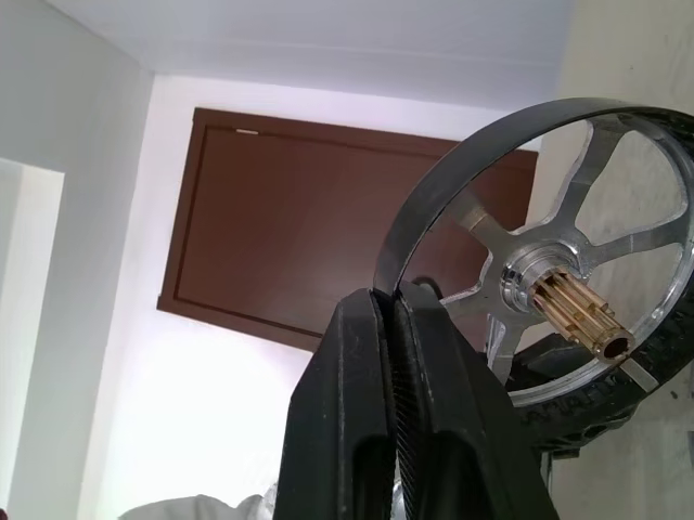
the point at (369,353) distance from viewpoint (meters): 0.07
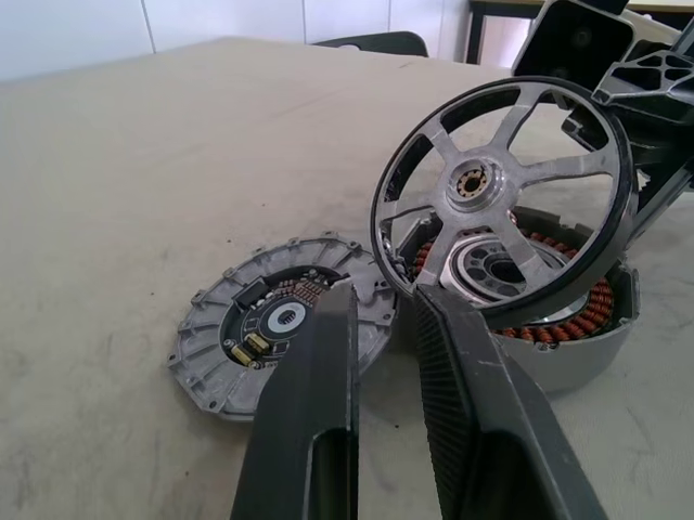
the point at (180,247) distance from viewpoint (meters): 0.24
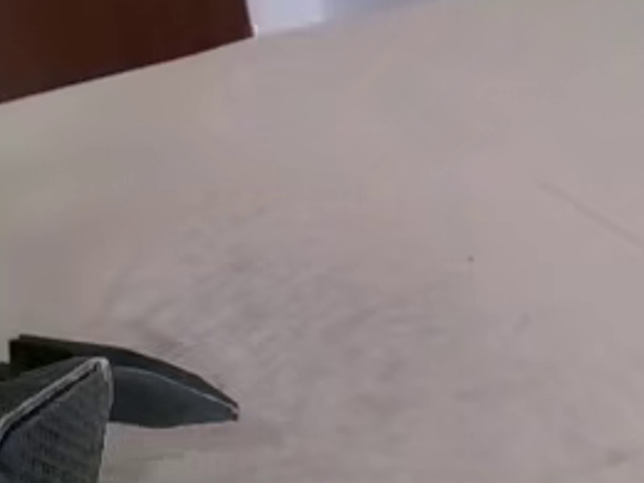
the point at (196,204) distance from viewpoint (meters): 0.52
